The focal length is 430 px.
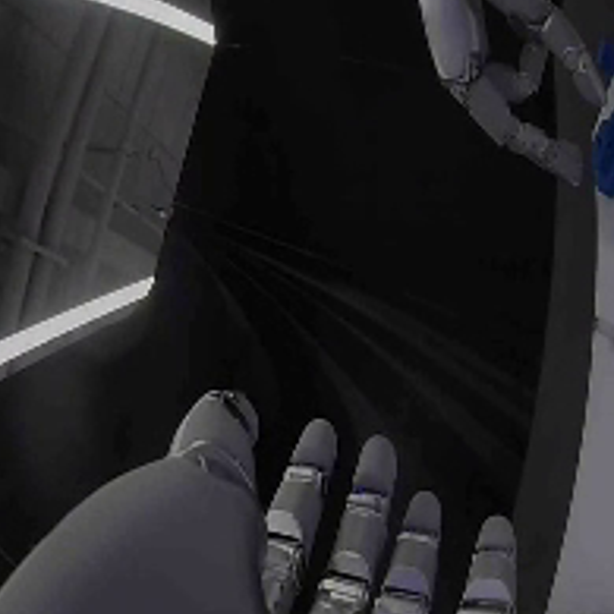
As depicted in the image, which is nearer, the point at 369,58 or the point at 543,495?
the point at 543,495

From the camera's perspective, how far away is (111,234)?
9.204ft

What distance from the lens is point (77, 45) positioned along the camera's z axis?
2.086 meters

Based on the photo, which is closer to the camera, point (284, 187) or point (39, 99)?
point (284, 187)

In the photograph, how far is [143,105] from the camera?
2.799 meters

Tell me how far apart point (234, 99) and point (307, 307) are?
2.240ft

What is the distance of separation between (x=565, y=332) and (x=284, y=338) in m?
0.833

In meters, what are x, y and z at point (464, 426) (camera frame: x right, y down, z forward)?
(0.354, 0.195, 0.933)

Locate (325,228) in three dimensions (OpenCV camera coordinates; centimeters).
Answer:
(5.7, -17.9, 125.7)

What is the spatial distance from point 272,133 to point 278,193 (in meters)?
0.176

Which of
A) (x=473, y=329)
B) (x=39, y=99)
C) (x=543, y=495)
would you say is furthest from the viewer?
(x=39, y=99)

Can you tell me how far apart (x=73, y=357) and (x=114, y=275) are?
77.05 inches

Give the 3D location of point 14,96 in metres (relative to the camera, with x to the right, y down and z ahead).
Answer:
(-1.469, -0.997, 1.904)

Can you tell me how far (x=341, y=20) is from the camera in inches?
49.91

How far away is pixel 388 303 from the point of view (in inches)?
45.07

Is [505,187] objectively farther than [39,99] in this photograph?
No

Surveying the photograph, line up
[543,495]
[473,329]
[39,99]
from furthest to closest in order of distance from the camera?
[39,99], [473,329], [543,495]

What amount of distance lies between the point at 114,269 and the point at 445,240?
245.0cm

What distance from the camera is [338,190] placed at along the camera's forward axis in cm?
126.7

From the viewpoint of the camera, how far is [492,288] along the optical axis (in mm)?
1069

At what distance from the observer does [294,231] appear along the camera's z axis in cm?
128.8

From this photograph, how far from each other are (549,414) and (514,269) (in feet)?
2.717

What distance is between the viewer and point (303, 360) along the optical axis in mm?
1065
